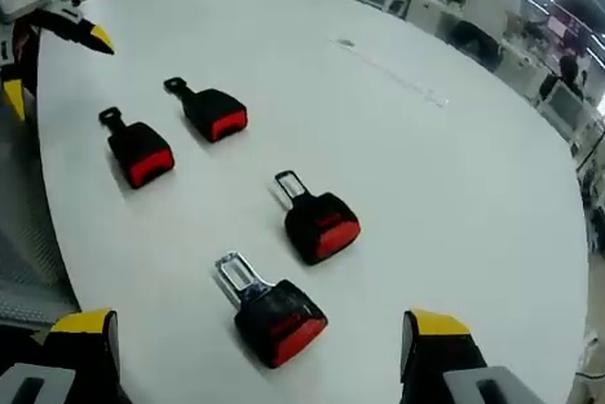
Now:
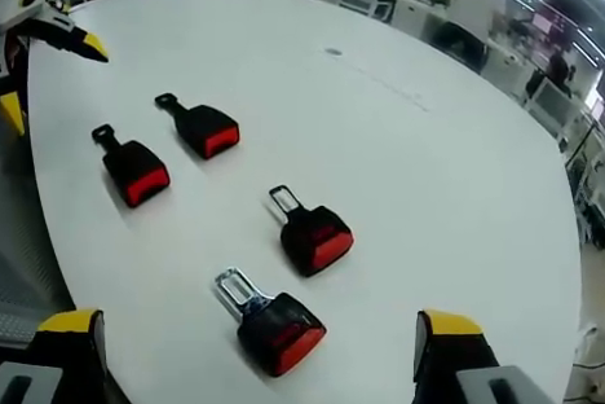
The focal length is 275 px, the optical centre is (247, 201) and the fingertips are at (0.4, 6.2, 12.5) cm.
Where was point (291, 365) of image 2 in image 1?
[289, 357]
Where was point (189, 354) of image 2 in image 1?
[185, 340]
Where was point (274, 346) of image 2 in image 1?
[272, 336]
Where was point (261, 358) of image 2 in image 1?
[259, 348]
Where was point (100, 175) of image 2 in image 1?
[104, 155]
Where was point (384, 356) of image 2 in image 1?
[382, 352]
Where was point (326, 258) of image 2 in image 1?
[331, 246]
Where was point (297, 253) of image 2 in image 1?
[302, 240]
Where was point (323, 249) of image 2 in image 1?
[329, 237]
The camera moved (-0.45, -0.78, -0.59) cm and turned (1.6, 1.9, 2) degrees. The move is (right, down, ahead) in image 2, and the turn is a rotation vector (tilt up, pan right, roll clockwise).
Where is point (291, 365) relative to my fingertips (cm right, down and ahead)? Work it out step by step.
Same point in image 1: (289, 357)
Lens distortion: too large to triangulate
Depth by eye: about 17.2 cm
Right of the camera: about 3.2 cm
Down from the camera: about 11.9 cm
Offset = (right, down, depth) - fingertips = (3.2, 11.9, 17.2) - (0.4, 6.2, 12.5) = (2.8, 5.7, 4.7) cm
Would closing now pinch that exact spot? no
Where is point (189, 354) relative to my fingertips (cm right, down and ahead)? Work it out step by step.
Same point in image 1: (185, 340)
Lens distortion: too large to triangulate
Depth by eye: about 18.1 cm
Right of the camera: about -4.4 cm
Down from the camera: about 11.5 cm
Offset = (right, down, depth) - fingertips = (-4.4, 11.5, 18.1) - (0.4, 6.2, 12.5) = (-4.8, 5.3, 5.6) cm
Would closing now pinch that exact spot? no
